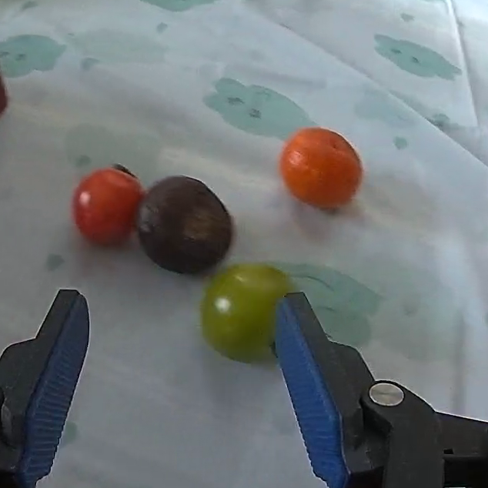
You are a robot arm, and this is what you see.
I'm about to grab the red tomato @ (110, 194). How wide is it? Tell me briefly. I'd estimate 2.8 centimeters.
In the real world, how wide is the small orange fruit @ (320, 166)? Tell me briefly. Around 3.8 centimeters, I'd say.
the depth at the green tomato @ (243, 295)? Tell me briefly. Around 15.0 centimeters.
